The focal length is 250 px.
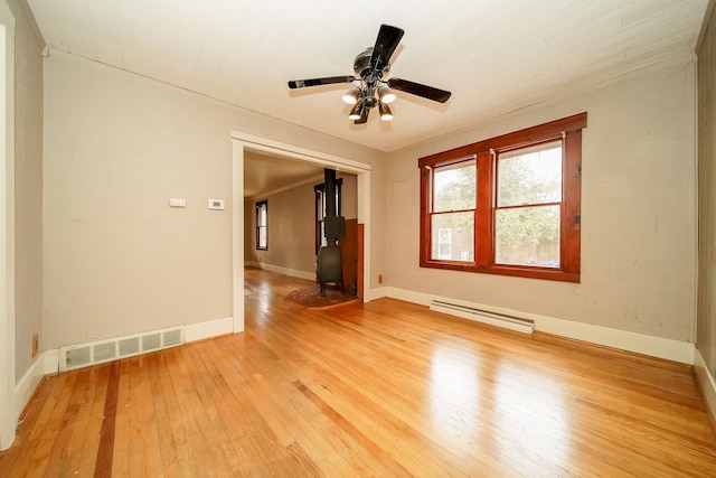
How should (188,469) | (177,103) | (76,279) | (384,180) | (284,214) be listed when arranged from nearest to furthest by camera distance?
(188,469) < (76,279) < (177,103) < (384,180) < (284,214)

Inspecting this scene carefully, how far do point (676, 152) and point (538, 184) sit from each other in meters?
1.03

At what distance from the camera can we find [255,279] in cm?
682

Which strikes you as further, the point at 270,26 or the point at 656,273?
the point at 656,273

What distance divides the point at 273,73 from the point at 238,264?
2.02m

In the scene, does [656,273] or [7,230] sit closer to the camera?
[7,230]

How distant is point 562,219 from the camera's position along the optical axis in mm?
2799

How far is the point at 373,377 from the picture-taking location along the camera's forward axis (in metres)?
1.98

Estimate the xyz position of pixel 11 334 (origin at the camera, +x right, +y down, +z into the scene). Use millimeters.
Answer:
(-1850, 508, 1352)

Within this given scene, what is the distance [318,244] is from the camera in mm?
6516

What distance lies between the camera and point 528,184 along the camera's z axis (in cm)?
311

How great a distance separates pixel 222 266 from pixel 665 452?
11.6ft

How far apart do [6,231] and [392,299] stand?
164 inches

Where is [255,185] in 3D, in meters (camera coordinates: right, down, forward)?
(-3.01, -1.58, 7.44)

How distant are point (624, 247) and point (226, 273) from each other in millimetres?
4105

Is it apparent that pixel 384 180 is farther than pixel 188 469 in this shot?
Yes

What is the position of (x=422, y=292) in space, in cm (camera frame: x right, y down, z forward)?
(105, 88, 414)

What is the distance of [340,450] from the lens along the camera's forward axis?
129 centimetres

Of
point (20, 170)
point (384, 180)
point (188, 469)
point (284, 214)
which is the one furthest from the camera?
point (284, 214)

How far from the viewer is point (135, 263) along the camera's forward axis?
2361mm

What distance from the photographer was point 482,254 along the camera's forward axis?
342 cm

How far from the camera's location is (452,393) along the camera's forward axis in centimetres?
178

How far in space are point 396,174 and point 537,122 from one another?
2.12 meters
